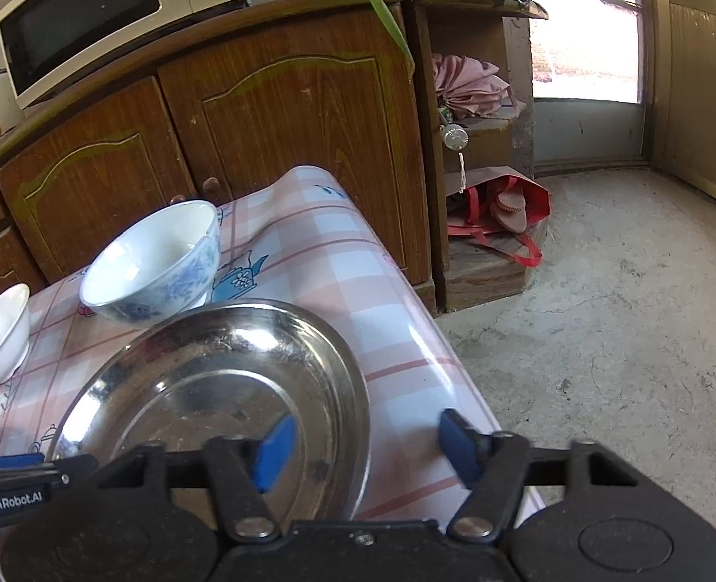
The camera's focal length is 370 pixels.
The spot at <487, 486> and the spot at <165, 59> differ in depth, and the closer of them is the spot at <487, 486>.
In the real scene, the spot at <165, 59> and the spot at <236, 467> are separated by 57.4 centimeters, point to point.
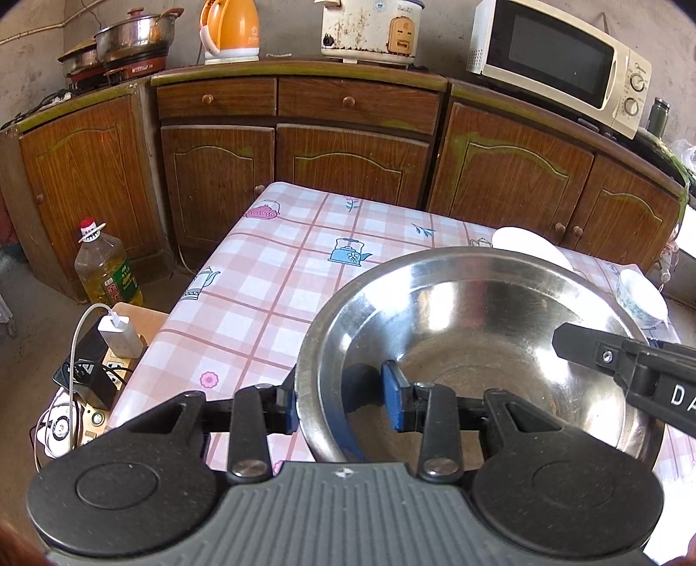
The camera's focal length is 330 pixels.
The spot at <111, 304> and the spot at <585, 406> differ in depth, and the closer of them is the spot at <585, 406>.
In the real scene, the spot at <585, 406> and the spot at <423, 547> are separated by 14.4 centimeters, point to point.
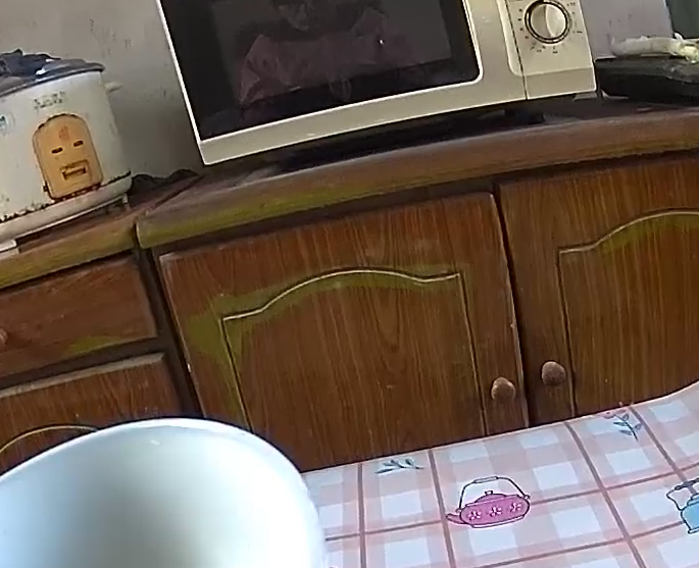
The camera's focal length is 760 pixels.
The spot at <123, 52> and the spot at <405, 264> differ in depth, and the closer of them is the spot at <405, 264>.
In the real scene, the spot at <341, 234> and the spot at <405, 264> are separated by 7.4 centimeters, point to point.
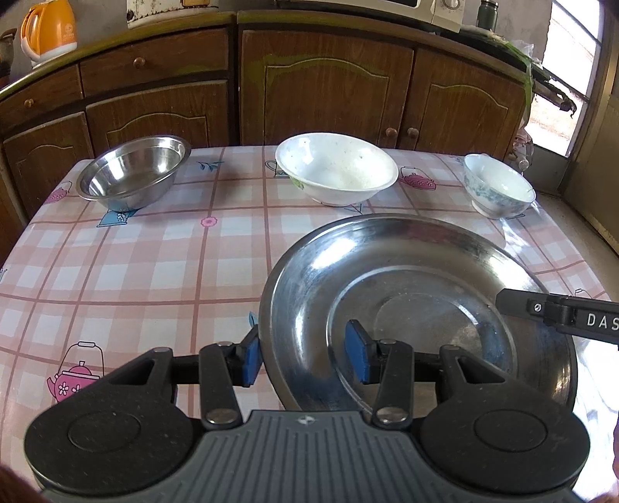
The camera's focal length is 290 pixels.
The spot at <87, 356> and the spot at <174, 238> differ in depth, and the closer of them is the spot at <87, 356>.
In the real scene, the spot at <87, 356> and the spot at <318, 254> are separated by 21.4 centimeters, point to point.
